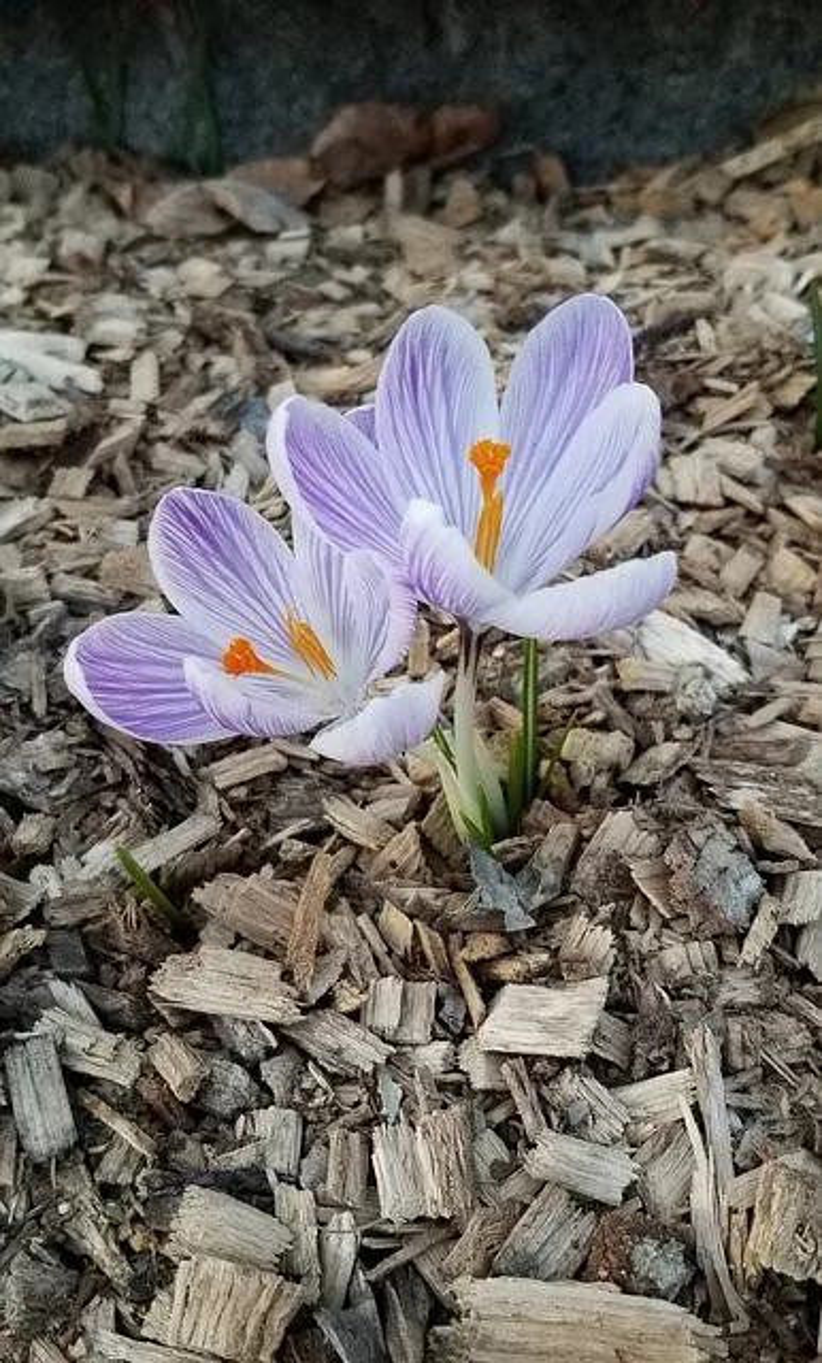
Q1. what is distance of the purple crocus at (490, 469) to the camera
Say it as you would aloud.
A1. Fifteen inches.

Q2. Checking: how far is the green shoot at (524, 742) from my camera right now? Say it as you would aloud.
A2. Sixteen inches.

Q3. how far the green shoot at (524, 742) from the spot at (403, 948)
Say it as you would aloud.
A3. Two inches.

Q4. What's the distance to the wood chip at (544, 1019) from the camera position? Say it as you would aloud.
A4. Sixteen inches.

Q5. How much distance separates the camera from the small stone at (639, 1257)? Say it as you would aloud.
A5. Fourteen inches.

